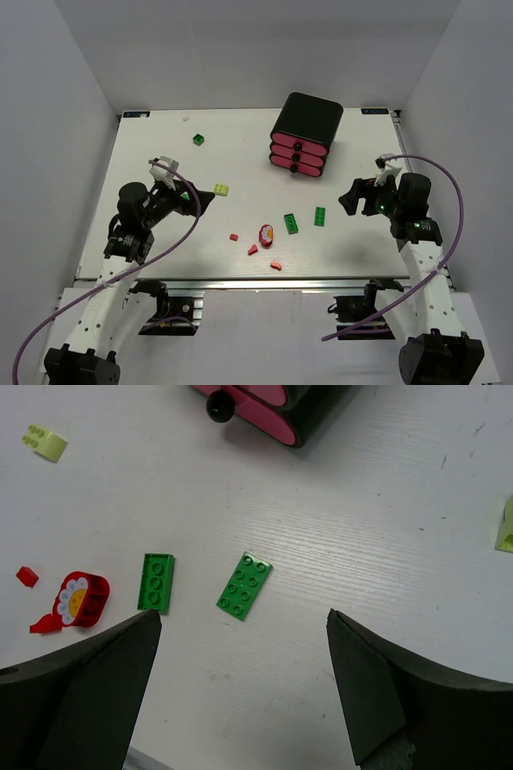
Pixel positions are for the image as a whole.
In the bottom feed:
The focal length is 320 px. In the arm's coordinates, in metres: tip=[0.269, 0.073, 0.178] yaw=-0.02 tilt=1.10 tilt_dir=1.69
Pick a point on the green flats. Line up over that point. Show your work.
Green flats: pixel (156, 583)
Going straight down, the gripper lands at: (293, 632)
Gap right in the picture ≈ -0.149 m
Gap up in the picture ≈ 0.052 m
Picture right, in the arm's axes = (cos(yaw), sin(yaw)) = (cos(-0.02), sin(-0.02)) = (1.000, -0.020)
Picture up, in the arm's axes = (-sin(yaw), cos(yaw)) = (0.020, 1.000)
Move = gap right × picture right + gap up × picture up = -0.149 × (1.000, -0.020) + 0.052 × (0.020, 1.000) = (-0.148, 0.055) m
New position = tip + move = (0.269, 0.073) + (-0.148, 0.055) = (0.121, 0.128) m
Length of the move = √((-0.148)² + 0.055²) = 0.158 m
Lined up before moving (within 0.02 m)? 0.158 ≥ 0.02, so no
